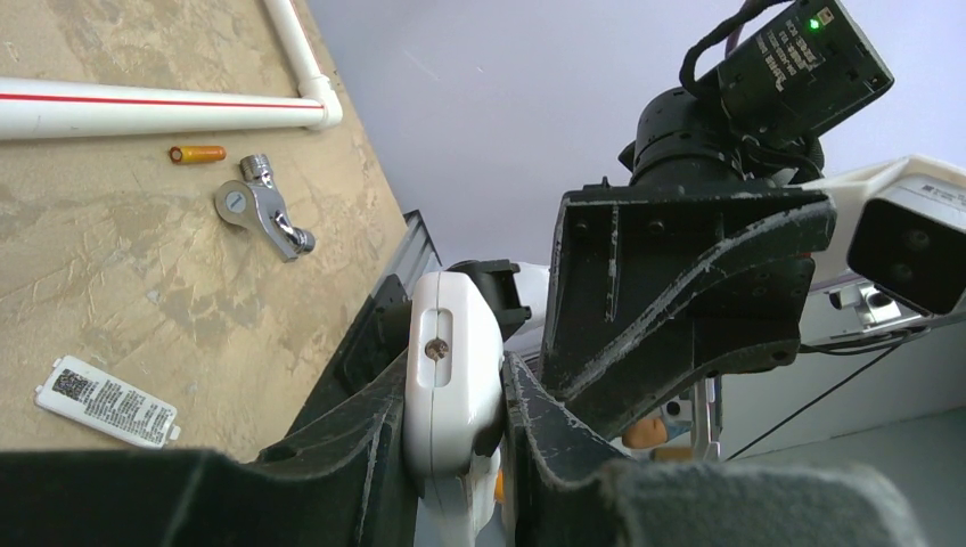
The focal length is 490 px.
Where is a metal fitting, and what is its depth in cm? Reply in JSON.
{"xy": [262, 210], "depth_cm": 33.2}
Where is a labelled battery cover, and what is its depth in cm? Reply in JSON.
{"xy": [107, 399], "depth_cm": 21.7}
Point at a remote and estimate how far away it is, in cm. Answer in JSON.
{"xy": [452, 342], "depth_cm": 10.4}
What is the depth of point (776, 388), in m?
2.438
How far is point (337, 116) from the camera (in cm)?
50.0
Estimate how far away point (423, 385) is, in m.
0.099
